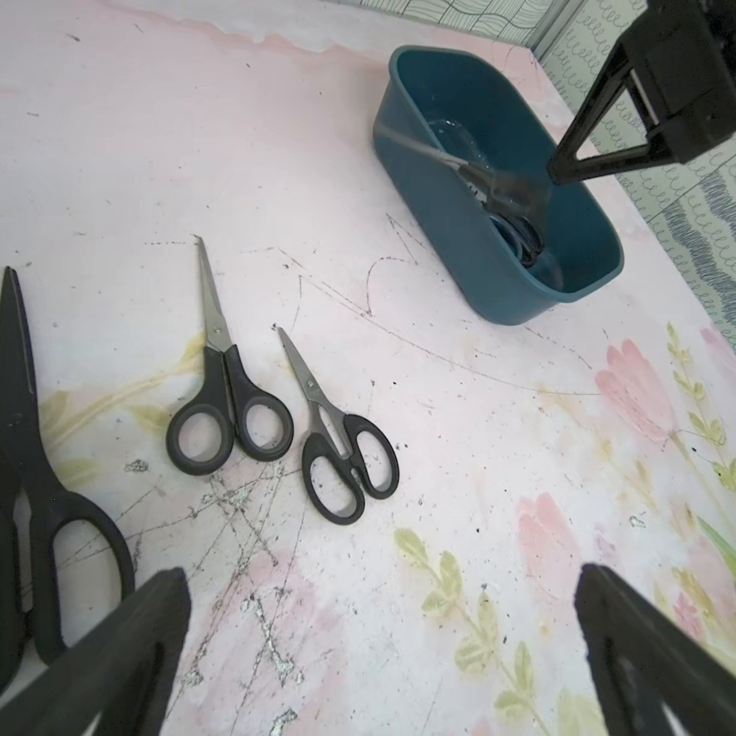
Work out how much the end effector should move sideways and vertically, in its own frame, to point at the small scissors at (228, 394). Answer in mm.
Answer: Left 84 mm, down 31 mm.
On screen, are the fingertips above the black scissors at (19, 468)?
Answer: No.
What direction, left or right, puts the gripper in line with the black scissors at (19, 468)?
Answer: Left.
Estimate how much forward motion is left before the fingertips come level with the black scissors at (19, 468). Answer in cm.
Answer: 7.3 cm.
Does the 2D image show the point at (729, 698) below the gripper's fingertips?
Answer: Yes.
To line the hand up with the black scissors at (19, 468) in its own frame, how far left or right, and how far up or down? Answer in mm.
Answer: Left 152 mm, down 29 mm.
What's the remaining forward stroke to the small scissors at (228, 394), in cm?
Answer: 13.1 cm.
